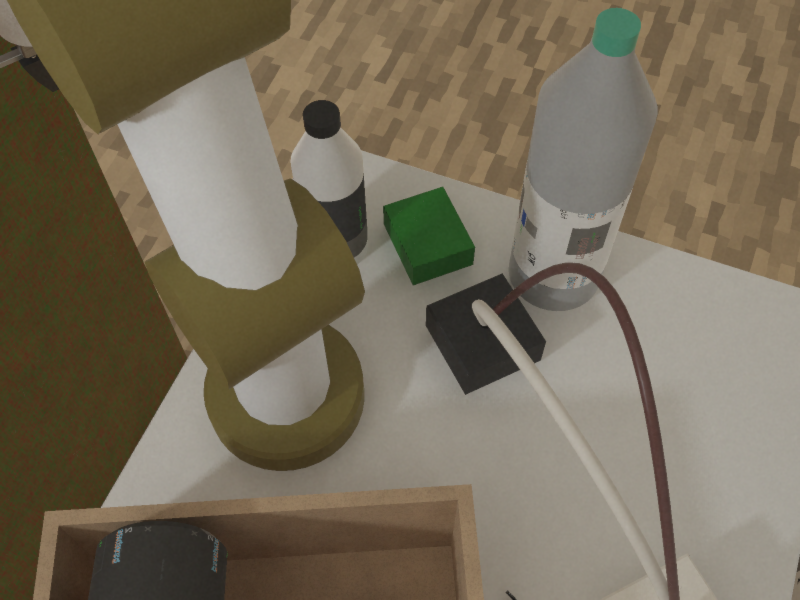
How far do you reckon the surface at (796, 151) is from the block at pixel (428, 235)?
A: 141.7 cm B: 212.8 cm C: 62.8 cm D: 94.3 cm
A: 141.7 cm
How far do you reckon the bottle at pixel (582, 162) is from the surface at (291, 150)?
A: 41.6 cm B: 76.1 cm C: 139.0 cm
C: 139.0 cm
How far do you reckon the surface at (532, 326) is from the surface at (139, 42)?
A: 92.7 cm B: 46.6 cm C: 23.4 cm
B: 46.6 cm
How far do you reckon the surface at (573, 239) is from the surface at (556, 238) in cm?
1.4 cm
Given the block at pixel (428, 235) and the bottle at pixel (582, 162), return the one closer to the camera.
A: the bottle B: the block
A: the bottle
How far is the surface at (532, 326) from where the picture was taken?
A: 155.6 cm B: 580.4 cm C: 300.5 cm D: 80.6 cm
D: 80.6 cm
